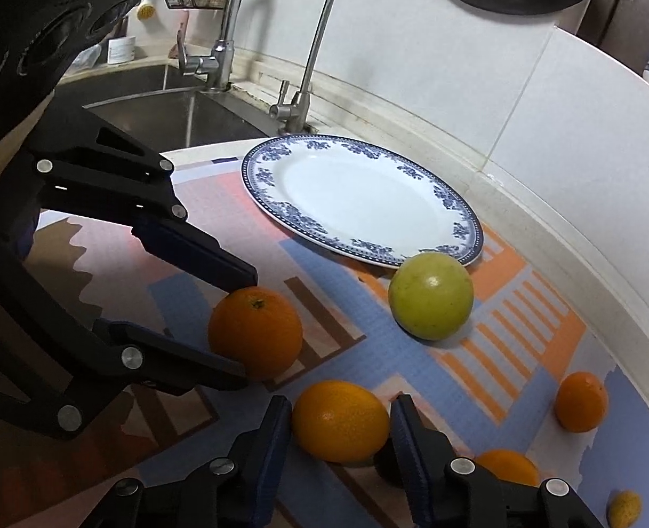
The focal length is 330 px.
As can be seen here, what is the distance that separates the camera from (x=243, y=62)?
60.3 centimetres

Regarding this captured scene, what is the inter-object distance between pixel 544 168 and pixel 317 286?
0.27m

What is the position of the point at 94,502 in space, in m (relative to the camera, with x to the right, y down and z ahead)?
(-0.090, 0.084, 0.076)

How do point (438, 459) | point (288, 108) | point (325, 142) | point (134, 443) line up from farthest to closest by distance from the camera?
1. point (288, 108)
2. point (325, 142)
3. point (134, 443)
4. point (438, 459)

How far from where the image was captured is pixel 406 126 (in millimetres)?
382

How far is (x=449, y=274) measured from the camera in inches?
6.41

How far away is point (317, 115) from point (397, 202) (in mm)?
258

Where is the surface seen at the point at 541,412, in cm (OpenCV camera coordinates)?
(13.7, 8.9, 15.8)

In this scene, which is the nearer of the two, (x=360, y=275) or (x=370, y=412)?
(x=370, y=412)

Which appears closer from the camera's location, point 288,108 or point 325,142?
point 325,142

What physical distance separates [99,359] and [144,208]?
6.6 centimetres

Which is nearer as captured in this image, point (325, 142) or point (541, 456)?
point (541, 456)

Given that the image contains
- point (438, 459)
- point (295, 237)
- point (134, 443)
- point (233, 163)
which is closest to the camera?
point (438, 459)

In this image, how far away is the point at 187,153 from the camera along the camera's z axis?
0.948 ft

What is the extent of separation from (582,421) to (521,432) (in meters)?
0.04

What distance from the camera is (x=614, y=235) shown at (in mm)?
229

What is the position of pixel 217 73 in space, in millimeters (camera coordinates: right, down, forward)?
(-202, -366, 523)

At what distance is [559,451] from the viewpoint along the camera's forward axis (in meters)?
0.14

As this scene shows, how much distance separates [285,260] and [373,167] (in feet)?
0.62

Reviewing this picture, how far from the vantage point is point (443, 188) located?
13.08 inches

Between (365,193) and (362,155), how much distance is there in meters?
0.08

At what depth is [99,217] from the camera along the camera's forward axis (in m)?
0.11

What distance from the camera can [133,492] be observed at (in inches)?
2.17
